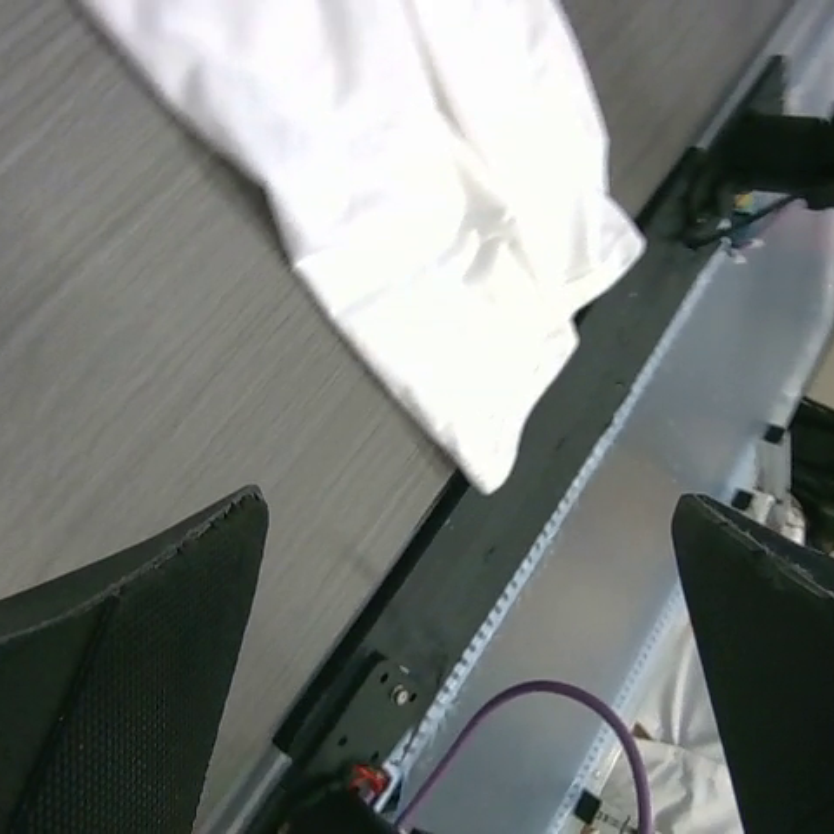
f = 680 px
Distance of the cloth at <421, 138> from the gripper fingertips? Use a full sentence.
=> Measured from the fingertips, the cloth at <421, 138> is 21.4 centimetres away.
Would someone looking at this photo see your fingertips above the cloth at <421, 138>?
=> No.
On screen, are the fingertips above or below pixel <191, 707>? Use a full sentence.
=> The fingertips appear above pixel <191, 707> in the image.
